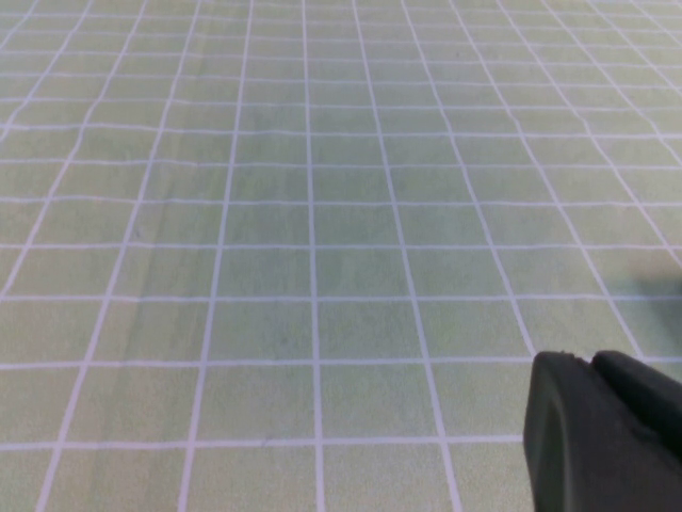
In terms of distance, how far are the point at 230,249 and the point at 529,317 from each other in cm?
15.5

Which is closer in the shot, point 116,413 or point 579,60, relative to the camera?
point 116,413

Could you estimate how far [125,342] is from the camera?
286 mm

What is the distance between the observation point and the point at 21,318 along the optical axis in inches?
11.61

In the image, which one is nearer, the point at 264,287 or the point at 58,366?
the point at 58,366

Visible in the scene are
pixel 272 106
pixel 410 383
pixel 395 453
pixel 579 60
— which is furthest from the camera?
pixel 579 60

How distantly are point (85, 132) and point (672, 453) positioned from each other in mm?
412

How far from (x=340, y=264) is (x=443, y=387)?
0.090 metres

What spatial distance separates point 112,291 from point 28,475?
0.323 feet

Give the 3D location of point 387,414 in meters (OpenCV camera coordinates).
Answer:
(0.020, 0.060, 0.262)

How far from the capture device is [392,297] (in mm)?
315

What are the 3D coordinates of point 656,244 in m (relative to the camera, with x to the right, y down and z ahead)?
(0.175, -0.012, 0.355)

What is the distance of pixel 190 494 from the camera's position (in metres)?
0.233

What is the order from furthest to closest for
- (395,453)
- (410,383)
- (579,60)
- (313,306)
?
(579,60), (313,306), (410,383), (395,453)

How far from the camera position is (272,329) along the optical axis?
0.296m

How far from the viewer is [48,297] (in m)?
0.306

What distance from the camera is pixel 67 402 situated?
0.261m

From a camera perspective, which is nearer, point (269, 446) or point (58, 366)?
point (269, 446)

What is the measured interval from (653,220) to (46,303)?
0.328 m

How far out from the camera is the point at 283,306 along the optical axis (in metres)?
0.307

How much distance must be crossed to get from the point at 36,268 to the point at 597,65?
45.5 centimetres

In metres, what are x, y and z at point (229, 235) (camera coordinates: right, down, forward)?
(-0.058, -0.017, 0.347)

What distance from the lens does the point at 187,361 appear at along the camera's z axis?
28.0cm
